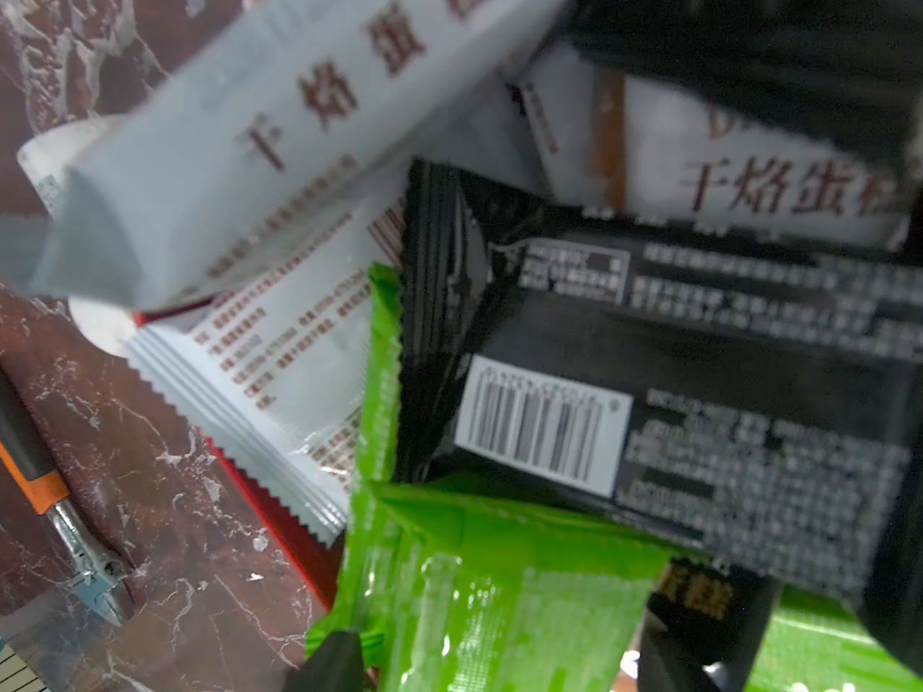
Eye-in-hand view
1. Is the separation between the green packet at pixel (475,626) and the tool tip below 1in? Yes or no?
yes
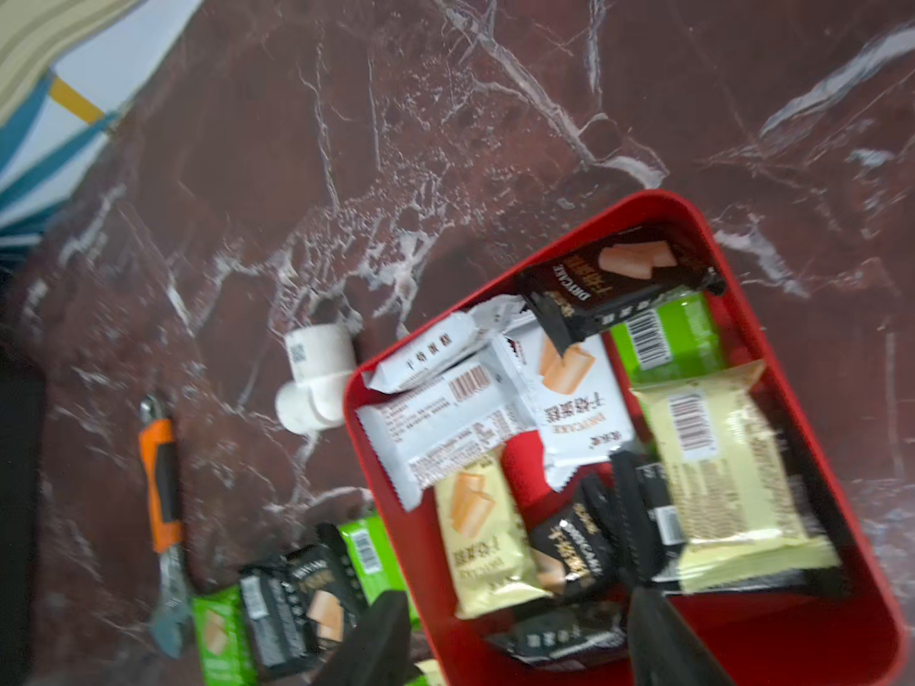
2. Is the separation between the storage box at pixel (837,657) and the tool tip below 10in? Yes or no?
yes
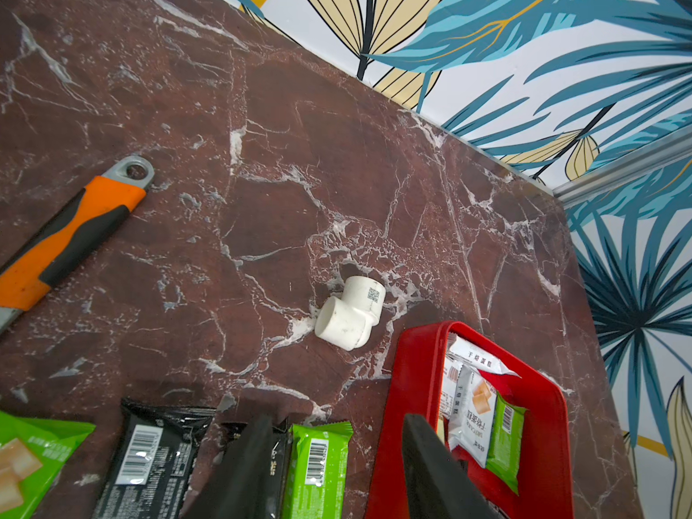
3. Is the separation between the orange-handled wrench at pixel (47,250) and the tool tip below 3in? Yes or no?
no
